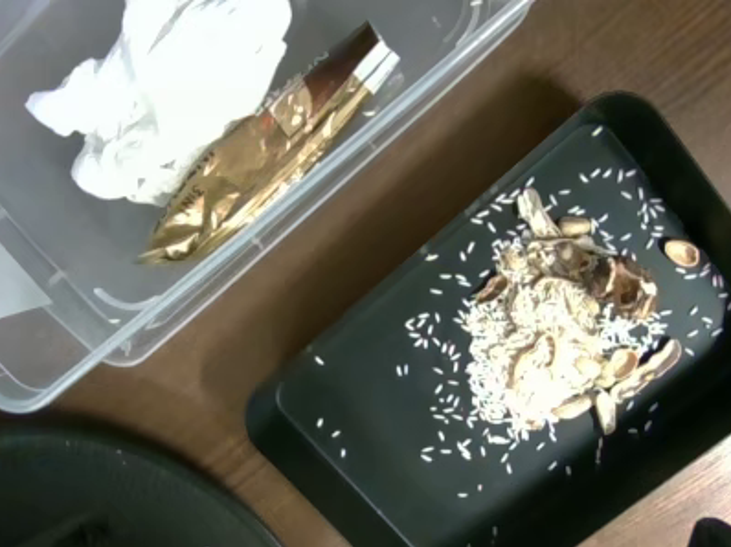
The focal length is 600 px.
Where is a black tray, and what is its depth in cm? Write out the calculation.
Location: (458, 524)
Edge pixels: (429, 244), (634, 500)
Size in pixels = sqrt((634 - 429)^2 + (500 - 244)^2) = 328 px
Actual size ≈ 19.0 cm
Distance = focal length * actual size / size in pixels = 600 * 19.0 / 328 = 34.8 cm
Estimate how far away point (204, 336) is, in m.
0.365
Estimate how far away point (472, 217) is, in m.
0.339
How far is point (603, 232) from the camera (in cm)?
33.8
